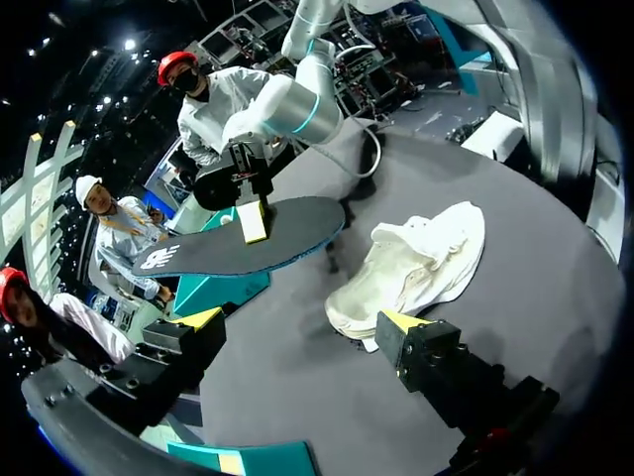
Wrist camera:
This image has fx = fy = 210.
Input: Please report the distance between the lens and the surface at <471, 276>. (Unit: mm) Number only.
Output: 236
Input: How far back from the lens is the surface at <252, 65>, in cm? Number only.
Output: 162.7
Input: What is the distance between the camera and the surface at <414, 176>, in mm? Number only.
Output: 439
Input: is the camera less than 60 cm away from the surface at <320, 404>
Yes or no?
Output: Yes.
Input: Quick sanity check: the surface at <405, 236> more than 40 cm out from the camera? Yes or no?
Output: No.
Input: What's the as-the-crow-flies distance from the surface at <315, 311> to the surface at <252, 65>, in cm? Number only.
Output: 242.4
